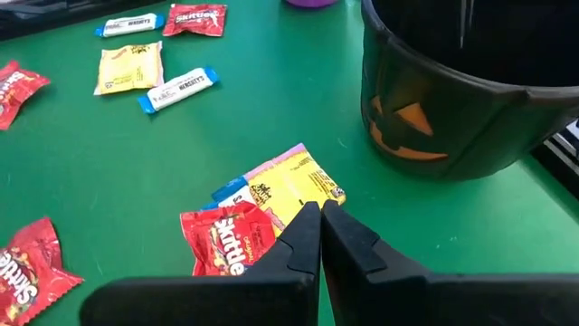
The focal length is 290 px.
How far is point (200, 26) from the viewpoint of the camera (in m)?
0.409

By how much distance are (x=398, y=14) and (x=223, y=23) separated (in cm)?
26.0

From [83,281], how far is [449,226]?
312mm

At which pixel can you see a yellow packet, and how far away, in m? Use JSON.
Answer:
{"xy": [294, 185], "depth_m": 0.271}

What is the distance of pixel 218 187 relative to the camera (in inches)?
11.08

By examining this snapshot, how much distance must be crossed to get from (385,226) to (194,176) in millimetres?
187

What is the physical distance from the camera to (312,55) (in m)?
0.378

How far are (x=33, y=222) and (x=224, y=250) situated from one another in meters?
0.195

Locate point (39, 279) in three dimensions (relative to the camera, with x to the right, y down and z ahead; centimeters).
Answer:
(-20.7, 9.3, 23.4)

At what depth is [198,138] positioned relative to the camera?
315 millimetres

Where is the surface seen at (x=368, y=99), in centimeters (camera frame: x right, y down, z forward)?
(6.2, -5.4, 24.7)

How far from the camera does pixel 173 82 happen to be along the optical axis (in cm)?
35.0

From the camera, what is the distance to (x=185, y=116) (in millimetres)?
332

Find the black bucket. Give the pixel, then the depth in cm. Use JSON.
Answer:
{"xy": [452, 100], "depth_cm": 16.9}

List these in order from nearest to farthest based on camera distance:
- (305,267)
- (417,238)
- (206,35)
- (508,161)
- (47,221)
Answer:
(305,267), (508,161), (417,238), (47,221), (206,35)

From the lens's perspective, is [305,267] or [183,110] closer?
[305,267]

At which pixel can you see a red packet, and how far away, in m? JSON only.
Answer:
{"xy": [222, 240], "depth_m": 0.229}

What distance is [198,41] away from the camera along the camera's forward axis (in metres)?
0.405

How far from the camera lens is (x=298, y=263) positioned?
0.204ft

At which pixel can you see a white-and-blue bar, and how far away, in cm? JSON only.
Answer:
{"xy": [230, 192], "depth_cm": 26.5}

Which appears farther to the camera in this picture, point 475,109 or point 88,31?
point 88,31
